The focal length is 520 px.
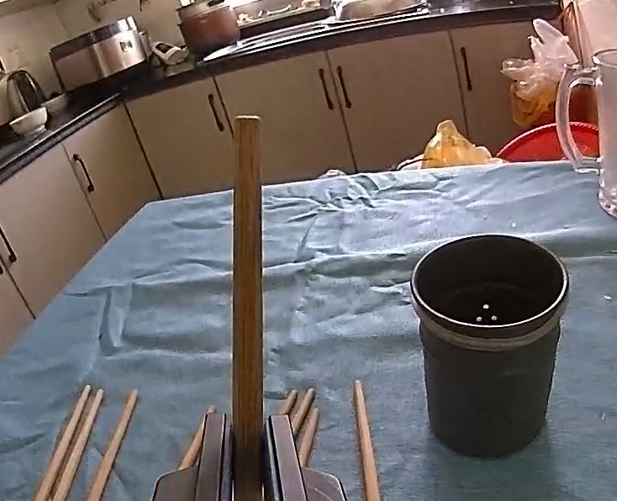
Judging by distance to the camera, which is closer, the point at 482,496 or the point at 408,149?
the point at 482,496

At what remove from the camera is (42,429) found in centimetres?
35.5

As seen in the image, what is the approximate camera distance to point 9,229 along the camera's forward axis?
1.15 meters

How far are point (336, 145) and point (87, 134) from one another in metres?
0.77

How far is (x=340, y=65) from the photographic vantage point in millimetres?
1456

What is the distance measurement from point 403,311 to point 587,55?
1042 millimetres

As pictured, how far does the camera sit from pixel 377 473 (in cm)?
27.5

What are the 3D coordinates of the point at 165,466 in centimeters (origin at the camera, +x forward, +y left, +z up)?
(30.7, 9.2, -14.1)

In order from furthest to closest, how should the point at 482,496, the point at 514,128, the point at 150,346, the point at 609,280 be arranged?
1. the point at 514,128
2. the point at 150,346
3. the point at 609,280
4. the point at 482,496

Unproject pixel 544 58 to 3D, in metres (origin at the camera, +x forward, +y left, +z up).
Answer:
(1.089, -0.574, 0.464)

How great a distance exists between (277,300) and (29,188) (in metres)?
1.08

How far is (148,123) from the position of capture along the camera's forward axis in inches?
66.31

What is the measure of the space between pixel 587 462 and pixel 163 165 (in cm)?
172.0

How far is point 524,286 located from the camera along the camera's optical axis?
0.27 metres

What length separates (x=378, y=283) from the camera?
0.43 meters

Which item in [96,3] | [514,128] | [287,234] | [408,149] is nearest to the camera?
[287,234]

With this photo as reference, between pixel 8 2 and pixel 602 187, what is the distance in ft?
6.13

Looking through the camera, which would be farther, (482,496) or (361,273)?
(361,273)

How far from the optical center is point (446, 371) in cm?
24.6

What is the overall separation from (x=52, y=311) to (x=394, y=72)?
3.967 ft

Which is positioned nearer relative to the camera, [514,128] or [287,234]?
[287,234]

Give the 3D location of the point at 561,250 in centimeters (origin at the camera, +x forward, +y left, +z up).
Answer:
(40.9, -22.0, 0.4)

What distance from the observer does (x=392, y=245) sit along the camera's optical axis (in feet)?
1.59
